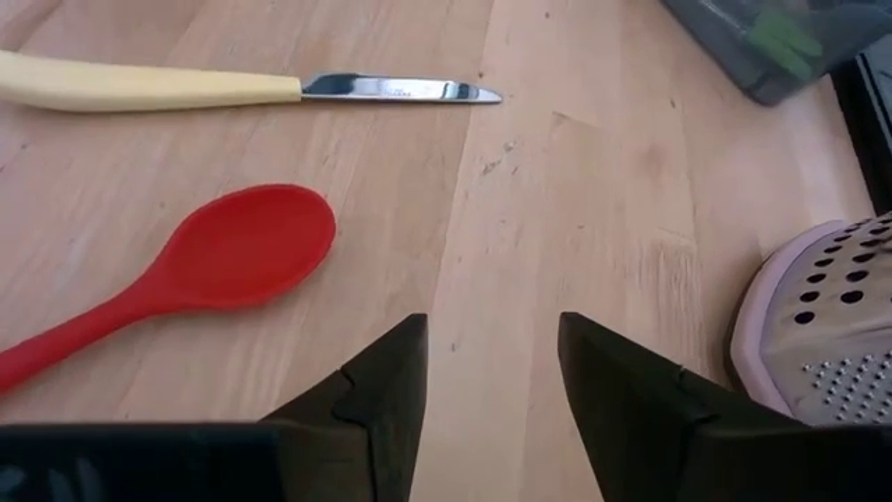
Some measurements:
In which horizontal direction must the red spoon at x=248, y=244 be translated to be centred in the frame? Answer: Right
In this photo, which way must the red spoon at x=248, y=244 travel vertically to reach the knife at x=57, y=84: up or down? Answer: Up
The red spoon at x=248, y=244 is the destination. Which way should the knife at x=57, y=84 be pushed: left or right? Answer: Right
